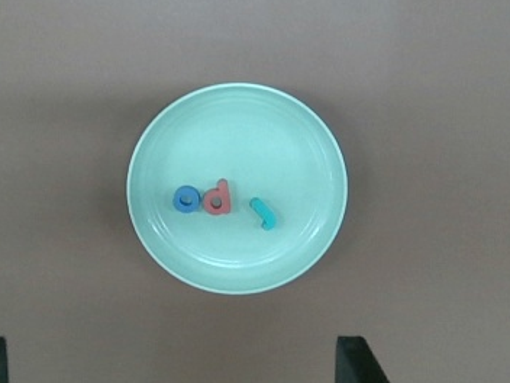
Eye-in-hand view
Operator question: is the green plate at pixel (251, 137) to the gripper's left in this view? (Y/N)
Answer: N
depth from camera for the green plate
In centimetres, please. Round it.
Answer: 52 cm
Should the arm shift up or down, in the image from its camera, to be aimed at the green plate?
Answer: up
